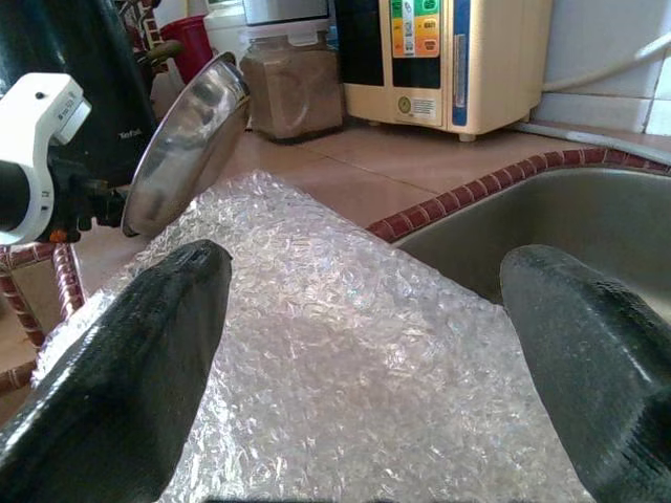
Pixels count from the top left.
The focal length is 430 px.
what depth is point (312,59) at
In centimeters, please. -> 52.1 centimeters
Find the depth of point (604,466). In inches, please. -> 2.6 inches
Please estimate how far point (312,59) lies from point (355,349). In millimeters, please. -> 446 millimeters
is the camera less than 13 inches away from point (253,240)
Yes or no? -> yes
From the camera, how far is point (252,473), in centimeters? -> 13.9 centimeters
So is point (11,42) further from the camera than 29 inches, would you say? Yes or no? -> no
